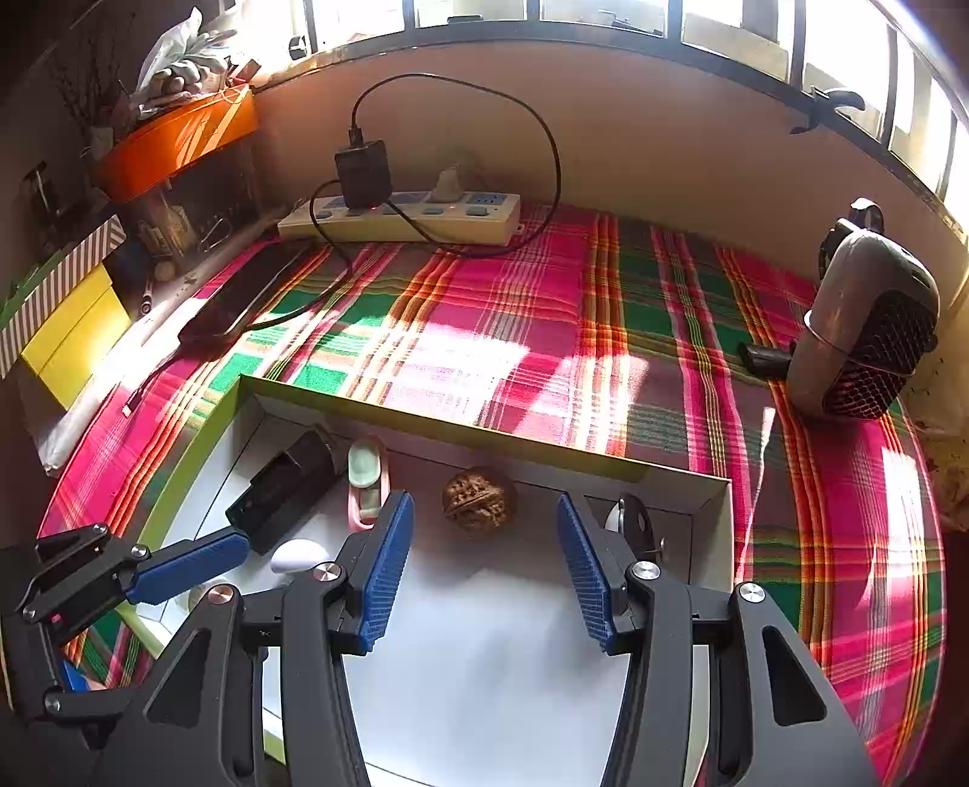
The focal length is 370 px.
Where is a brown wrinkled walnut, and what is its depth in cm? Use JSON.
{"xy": [479, 498], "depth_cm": 13.7}
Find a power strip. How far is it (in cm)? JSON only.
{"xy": [482, 217], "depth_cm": 29.3}
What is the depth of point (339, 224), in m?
0.318
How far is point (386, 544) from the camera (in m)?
0.090
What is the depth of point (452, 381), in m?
0.207
